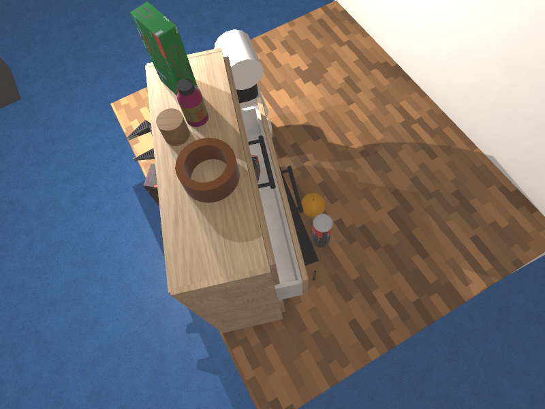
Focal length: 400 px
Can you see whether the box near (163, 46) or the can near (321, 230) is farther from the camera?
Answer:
can
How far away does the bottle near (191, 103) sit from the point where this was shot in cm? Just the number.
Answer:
72.9
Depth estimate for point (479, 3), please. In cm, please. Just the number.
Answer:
101.1
